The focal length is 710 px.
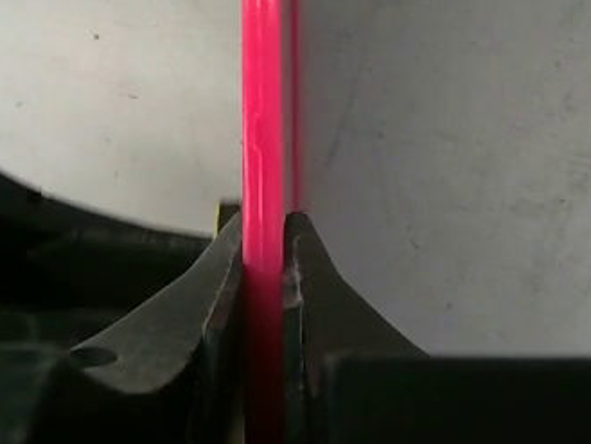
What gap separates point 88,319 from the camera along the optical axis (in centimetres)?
19.7

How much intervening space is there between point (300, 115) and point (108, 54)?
0.194m

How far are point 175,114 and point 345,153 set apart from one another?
14.2 cm

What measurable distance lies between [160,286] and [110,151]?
0.290 m

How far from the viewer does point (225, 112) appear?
42.5 centimetres

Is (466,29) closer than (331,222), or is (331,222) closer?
(466,29)

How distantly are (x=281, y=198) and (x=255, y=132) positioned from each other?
0.011m

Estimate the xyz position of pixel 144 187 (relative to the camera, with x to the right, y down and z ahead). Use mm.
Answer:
(-102, -24, 477)

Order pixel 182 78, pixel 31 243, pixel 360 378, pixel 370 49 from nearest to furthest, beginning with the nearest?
pixel 360 378, pixel 31 243, pixel 370 49, pixel 182 78

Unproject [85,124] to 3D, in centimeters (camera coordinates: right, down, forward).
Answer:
(-15.8, -7.3, 52.4)

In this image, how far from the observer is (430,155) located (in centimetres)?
33.3

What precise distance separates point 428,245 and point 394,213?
2.4 cm

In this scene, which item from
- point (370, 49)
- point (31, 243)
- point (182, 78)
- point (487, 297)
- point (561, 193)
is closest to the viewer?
point (31, 243)

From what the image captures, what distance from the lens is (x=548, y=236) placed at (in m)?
0.297

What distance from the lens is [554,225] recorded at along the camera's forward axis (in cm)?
29.6

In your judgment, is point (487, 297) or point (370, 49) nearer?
point (487, 297)

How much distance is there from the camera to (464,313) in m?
0.324

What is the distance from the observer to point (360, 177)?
1.182ft

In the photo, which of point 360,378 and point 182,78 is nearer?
point 360,378

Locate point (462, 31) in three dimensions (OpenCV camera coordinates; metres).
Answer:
(0.078, -0.089, 0.320)

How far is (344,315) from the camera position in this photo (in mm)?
92

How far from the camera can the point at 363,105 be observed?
35.8 centimetres

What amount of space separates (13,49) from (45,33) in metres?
0.052
